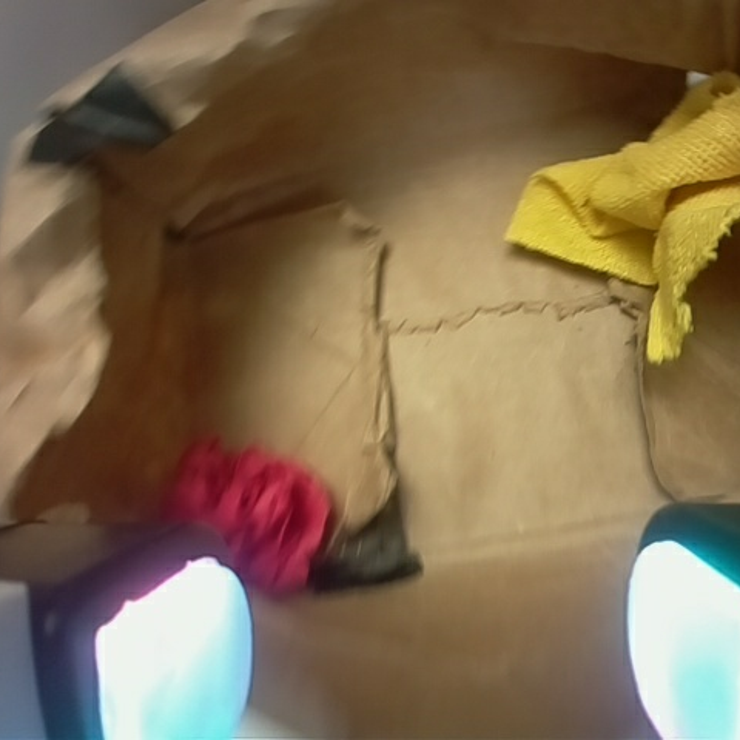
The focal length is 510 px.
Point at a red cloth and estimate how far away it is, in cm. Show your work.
Position in the image: (261, 500)
Opposite edges: (176, 481), (322, 544)
Span in the image = √((322 − 176)² + (544 − 481)²) = 159 px
Actual span ≈ 5.7 cm
Depth = focal length × actual span / span in the image = 510 × 5.7 / 159 = 18.3 cm
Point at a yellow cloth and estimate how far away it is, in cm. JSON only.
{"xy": [642, 215], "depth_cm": 18.2}
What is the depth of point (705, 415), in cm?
20.1
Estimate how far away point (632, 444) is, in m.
0.205
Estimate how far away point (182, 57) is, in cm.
13.9
